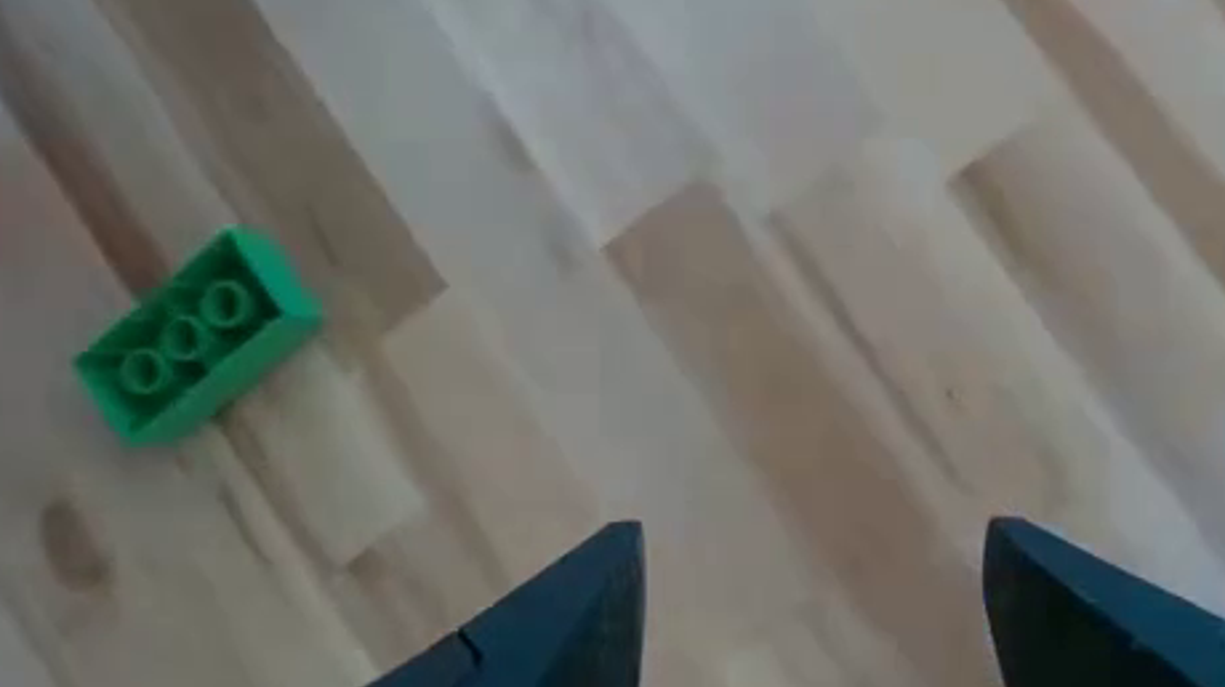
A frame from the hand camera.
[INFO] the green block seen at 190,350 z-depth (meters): 0.254
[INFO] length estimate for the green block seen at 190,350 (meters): 0.070
